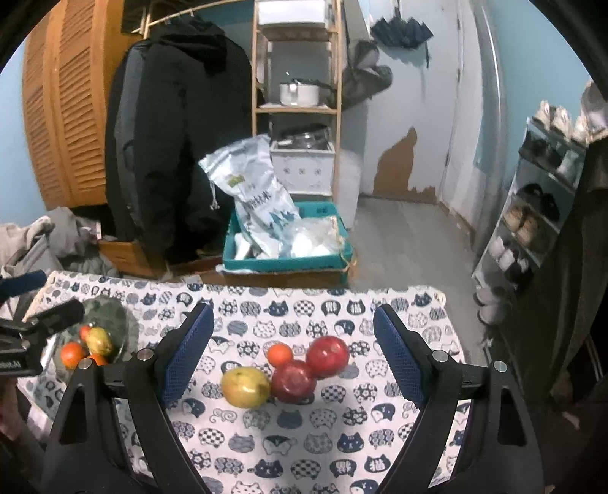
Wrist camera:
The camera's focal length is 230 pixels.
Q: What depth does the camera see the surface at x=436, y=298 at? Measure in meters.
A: 0.431 meters
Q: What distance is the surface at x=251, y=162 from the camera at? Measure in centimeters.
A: 64.7 centimeters
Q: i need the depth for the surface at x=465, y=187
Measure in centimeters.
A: 134.1 centimeters
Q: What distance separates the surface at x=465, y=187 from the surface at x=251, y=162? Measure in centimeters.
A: 155.2 centimeters
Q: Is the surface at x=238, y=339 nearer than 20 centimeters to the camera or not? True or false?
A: false
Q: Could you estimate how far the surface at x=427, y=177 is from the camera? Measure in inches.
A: 61.6 inches
